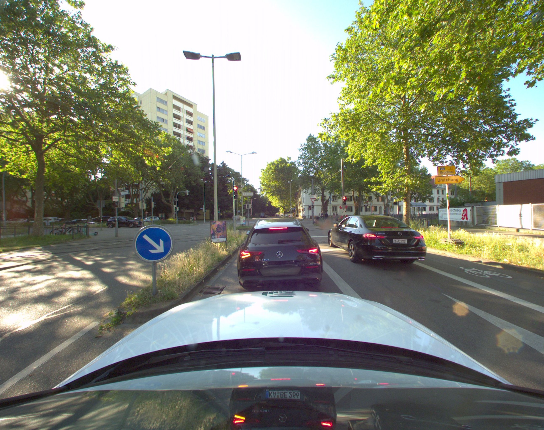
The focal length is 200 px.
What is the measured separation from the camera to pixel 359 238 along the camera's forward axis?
18.6 ft

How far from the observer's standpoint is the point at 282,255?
3.68 meters

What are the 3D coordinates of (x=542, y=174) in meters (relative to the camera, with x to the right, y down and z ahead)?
(23.64, -3.40, 18.02)

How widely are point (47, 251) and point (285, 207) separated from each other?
55.5 m

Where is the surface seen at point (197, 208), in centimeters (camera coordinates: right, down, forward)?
(-2226, -144, 5769)

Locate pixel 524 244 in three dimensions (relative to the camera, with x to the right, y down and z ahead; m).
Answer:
(7.91, 0.96, 6.46)

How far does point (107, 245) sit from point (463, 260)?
16.3 metres

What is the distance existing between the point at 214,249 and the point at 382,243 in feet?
18.1

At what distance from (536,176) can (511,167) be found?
3429 inches

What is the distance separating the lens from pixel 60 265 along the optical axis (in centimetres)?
703

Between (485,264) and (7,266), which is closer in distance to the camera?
(485,264)

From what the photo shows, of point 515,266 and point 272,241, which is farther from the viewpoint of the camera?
point 515,266

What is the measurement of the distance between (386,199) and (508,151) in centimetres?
5355

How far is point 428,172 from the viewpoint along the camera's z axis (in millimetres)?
50016

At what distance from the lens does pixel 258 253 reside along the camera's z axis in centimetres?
373

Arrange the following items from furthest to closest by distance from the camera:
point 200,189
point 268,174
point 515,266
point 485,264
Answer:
1. point 268,174
2. point 200,189
3. point 485,264
4. point 515,266

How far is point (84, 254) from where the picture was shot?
9.04 m

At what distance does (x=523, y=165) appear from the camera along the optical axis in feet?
255

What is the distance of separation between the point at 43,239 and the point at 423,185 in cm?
2593

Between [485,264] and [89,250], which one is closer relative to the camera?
[485,264]

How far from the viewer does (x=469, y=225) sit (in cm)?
1802

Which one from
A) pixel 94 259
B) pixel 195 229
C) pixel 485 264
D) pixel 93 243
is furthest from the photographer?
pixel 195 229

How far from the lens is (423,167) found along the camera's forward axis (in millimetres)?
49966
